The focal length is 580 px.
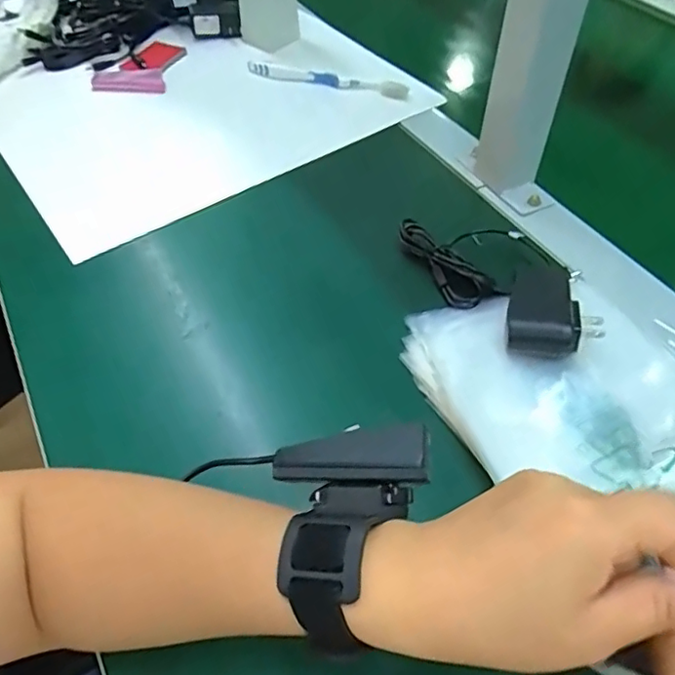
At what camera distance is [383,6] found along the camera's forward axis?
59.70 inches

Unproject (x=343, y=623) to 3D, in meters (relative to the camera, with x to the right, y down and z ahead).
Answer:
(0.002, 0.108, 0.217)

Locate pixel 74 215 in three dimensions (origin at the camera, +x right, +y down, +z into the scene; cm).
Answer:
(-37.4, -17.4, 81.9)

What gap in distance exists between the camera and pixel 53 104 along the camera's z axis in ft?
2.160

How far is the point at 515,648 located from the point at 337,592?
65mm

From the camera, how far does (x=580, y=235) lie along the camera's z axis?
48.8 cm

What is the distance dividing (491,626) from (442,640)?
0.020m

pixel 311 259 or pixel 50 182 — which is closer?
pixel 311 259

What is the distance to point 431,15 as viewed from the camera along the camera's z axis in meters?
1.549

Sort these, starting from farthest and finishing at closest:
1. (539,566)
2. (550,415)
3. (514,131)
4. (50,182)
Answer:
(50,182) → (514,131) → (550,415) → (539,566)

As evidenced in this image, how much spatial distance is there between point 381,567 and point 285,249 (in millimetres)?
423

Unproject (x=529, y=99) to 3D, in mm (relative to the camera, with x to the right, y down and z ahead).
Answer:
(158, -196, 476)

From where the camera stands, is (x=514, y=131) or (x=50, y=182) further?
(x=50, y=182)

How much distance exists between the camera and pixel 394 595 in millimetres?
211

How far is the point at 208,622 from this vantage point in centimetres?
25.8

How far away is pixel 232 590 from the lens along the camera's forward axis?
0.824 ft

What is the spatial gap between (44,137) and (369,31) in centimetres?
117.3

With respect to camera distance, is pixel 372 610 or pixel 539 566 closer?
pixel 539 566

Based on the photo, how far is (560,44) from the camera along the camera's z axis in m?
0.434

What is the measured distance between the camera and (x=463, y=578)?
0.664ft

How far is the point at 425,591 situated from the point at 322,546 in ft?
0.141

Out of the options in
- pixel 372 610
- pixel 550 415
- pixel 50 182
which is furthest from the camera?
pixel 50 182

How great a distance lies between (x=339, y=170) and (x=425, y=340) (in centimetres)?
23.3
